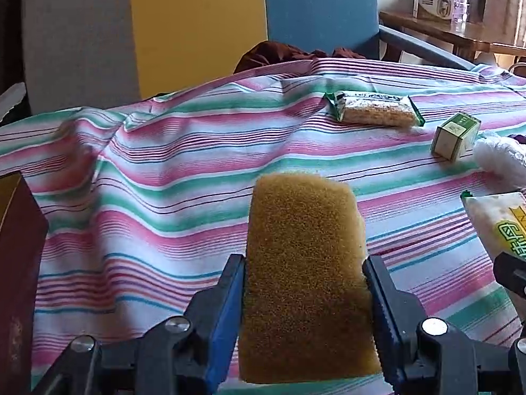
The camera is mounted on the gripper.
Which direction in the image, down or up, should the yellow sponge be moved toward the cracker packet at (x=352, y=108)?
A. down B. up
B
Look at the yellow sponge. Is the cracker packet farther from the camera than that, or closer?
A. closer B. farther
B
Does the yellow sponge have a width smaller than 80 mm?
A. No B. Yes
B
